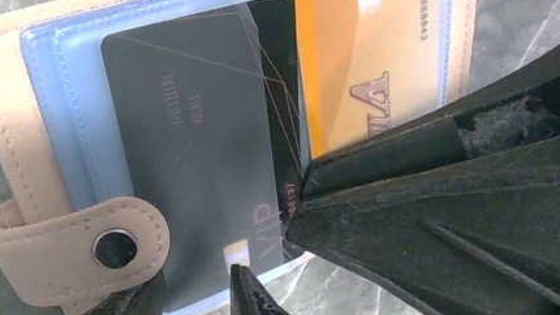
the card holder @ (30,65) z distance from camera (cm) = 11.2
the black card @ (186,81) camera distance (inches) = 5.1
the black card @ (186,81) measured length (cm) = 6.8
